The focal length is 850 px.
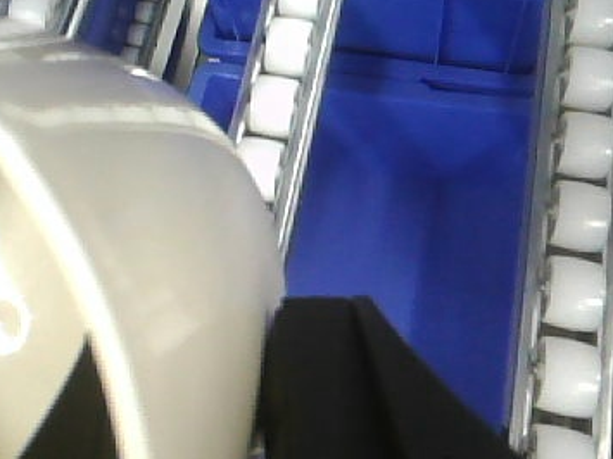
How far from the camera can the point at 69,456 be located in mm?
81

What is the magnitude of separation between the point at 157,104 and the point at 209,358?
3.9cm

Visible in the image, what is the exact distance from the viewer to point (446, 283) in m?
0.918

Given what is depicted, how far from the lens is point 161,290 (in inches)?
3.34

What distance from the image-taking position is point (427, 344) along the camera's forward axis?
895mm

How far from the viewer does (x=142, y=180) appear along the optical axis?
0.304 ft

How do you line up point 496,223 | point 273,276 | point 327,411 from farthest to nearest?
point 496,223 → point 273,276 → point 327,411

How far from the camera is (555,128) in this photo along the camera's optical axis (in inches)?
16.54

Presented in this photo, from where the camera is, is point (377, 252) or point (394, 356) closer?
point (394, 356)

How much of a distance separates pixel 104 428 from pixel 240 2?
771mm

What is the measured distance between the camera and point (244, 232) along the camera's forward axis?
11.3 centimetres

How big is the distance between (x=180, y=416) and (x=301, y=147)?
0.351 m

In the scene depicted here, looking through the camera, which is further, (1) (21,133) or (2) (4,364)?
(2) (4,364)

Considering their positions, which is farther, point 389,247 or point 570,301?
point 389,247

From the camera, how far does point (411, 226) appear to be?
94.6 cm

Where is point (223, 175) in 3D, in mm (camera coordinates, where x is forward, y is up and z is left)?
(117, 7, 11)

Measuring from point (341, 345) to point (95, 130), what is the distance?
40 millimetres

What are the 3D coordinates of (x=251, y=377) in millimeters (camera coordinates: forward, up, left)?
(105, -17, 7)

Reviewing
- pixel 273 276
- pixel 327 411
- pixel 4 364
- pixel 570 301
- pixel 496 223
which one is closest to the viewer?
pixel 327 411

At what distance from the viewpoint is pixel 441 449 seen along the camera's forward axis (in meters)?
0.085

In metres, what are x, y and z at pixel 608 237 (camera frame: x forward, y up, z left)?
(0.406, -0.002, -0.136)

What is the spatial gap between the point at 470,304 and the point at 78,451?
33.38 inches

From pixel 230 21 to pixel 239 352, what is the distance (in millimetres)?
794
